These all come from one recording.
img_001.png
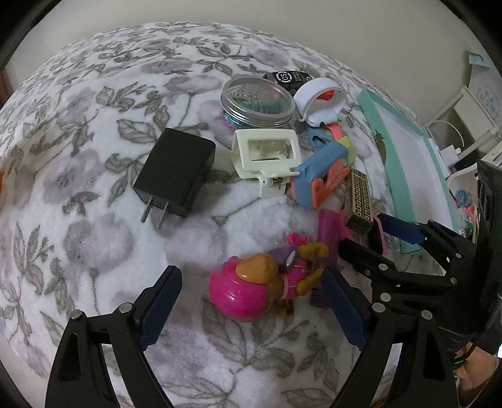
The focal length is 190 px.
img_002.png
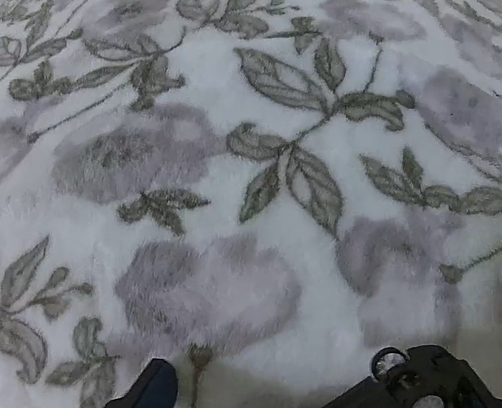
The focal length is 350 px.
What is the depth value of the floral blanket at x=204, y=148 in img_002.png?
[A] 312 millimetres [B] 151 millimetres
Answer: [B]
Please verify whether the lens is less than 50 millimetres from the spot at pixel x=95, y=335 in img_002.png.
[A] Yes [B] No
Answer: [B]
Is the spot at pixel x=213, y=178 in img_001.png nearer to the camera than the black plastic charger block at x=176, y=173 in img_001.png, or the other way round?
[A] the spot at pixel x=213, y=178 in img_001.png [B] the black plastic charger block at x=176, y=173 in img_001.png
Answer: [B]
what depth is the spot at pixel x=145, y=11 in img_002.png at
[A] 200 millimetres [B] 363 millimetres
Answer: [A]
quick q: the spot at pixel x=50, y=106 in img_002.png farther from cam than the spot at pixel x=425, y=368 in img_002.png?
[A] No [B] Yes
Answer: [B]
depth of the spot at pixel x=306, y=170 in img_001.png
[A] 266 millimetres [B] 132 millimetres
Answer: [B]
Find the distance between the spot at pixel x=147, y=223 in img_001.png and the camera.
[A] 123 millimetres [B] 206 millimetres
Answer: [A]
